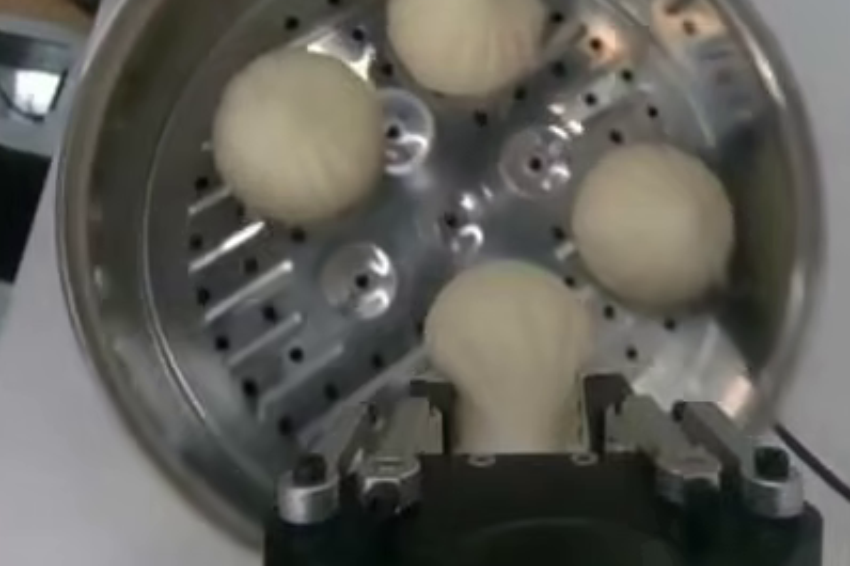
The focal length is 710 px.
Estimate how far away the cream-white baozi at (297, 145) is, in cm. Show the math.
Real size ≈ 7.6 cm
Endpoints: (297, 50), (297, 223)
Size in pixels = 223 − 50 = 173 px
Depth = focal length × real size / size in pixels = 710 × 7.6 / 173 = 31.2 cm
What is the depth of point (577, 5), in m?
0.342
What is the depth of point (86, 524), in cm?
43.2
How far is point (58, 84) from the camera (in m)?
1.029
